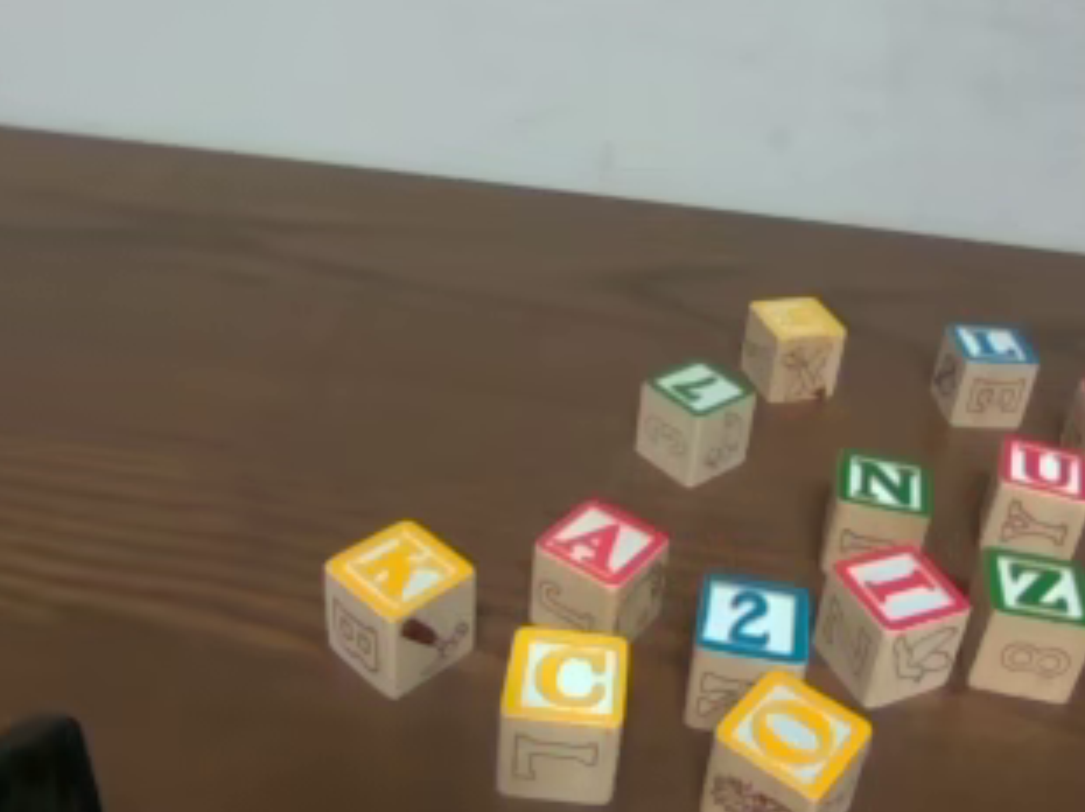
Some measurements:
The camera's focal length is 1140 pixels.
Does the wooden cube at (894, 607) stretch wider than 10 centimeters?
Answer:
no
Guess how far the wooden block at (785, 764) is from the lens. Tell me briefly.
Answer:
It's 26.5 centimeters away.
